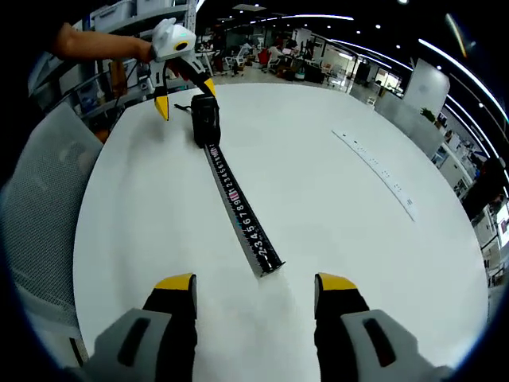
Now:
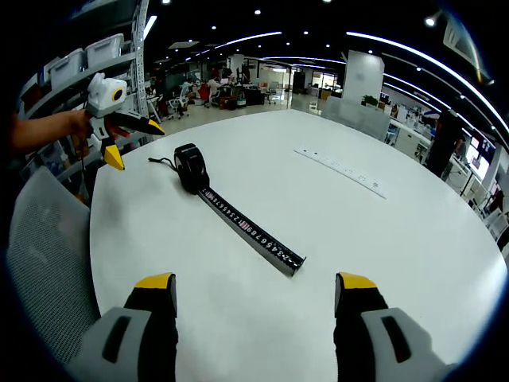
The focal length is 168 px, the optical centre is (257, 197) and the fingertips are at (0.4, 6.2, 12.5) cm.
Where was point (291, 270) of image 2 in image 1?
[261, 271]
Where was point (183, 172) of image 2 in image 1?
[196, 122]
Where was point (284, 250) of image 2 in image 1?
[264, 241]
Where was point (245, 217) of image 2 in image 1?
[238, 186]
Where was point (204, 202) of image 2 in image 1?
[206, 159]
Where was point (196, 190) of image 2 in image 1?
[203, 144]
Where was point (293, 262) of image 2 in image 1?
[269, 261]
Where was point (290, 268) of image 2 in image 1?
[261, 268]
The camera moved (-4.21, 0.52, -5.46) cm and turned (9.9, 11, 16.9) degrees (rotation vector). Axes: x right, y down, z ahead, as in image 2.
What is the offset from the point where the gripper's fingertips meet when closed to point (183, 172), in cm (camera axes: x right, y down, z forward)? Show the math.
Match in image 1: (196, 122)
Lens distortion: too large to triangulate
Depth by eye ≈ 30.3 cm
Right of the camera ≈ -14.6 cm
Down from the camera ≈ -5.0 cm
From the fingertips = (right, down, depth) - fingertips = (-14.6, -5.0, 30.3) - (0.4, 6.2, 12.5) = (-15.0, -11.2, 17.8) cm
Between the fingers? no
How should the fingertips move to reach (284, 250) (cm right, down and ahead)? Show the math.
Match in image 1: (264, 241)
Lens distortion: small
Corrected for the turn = (264, 241) rotated by (-9.9, -11, -16.9) degrees = (249, 274)
Disparity in x = 249 - 284 = -35 px
Pixels from centre = 249 - 257 = -8 px
Depth = (focal length * move right - pixels from centre * move ahead) / disparity = (168 * (-4.21) - (-8) * (-5.46)) / (-35) = (-707.28 - 43.68) / (-35) = -750.96 / (-35) = 21.5 cm
Right of the camera ≈ 3.5 cm
Down from the camera ≈ 7.0 cm
From the fingertips = (right, down, depth) - fingertips = (3.5, 7.0, 21.5) - (0.4, 6.2, 12.5) = (3.1, 0.8, 9.0) cm
Between the fingers? no
